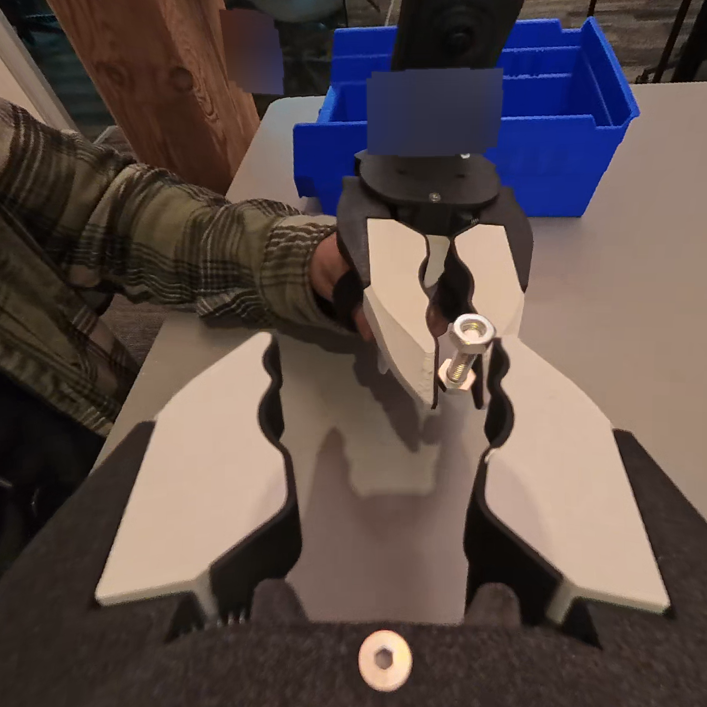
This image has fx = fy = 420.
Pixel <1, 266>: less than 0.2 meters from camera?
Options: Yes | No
No
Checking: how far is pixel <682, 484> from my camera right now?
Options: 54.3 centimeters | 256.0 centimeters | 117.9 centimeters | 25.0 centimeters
25.0 centimeters
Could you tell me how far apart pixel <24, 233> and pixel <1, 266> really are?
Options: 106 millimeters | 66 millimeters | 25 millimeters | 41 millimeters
41 millimeters
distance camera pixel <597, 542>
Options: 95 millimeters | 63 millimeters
63 millimeters
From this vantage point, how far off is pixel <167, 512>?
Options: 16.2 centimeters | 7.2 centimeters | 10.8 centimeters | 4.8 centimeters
7.2 centimeters
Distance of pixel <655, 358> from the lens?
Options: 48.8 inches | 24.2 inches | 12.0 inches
12.0 inches
